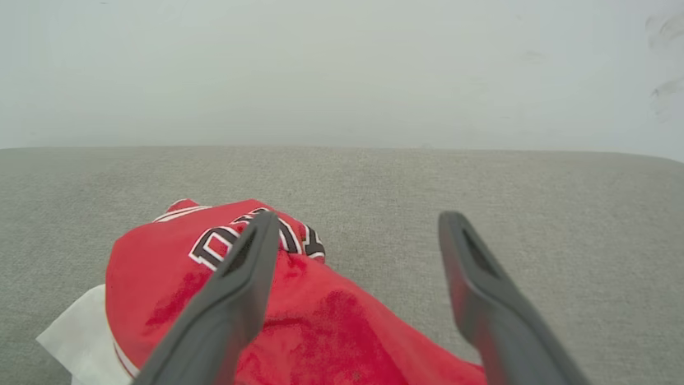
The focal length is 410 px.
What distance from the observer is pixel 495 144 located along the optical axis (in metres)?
0.653

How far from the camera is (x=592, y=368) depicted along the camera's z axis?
24.1 cm

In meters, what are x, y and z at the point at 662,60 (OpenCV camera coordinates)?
(0.449, -0.186, 0.540)

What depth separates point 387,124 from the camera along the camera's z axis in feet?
2.176

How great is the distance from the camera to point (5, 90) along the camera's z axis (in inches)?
29.74

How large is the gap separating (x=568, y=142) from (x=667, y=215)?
0.298 meters

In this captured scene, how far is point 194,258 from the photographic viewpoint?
221mm

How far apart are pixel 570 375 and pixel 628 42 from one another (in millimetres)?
639

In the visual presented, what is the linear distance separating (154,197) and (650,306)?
17.71 inches

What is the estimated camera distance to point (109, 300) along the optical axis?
221 mm

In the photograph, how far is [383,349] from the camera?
0.181 m

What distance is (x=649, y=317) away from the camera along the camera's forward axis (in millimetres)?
268

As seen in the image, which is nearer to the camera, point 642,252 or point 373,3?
point 642,252

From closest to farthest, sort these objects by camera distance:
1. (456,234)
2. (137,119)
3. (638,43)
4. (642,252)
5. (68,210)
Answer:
(456,234), (642,252), (68,210), (638,43), (137,119)

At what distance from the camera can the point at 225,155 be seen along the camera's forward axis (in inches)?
19.84

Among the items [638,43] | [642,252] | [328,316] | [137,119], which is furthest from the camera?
[137,119]

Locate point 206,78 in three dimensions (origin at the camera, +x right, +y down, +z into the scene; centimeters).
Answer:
(-22.4, -18.8, 67.0)

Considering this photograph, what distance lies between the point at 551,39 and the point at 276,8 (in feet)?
1.291

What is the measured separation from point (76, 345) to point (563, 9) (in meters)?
0.642

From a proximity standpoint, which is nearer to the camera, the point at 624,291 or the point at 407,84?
the point at 624,291

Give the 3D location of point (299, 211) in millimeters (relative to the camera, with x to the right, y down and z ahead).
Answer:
(-41, 17, 384)

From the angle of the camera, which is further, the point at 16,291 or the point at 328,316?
the point at 16,291

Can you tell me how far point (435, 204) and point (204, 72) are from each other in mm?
472
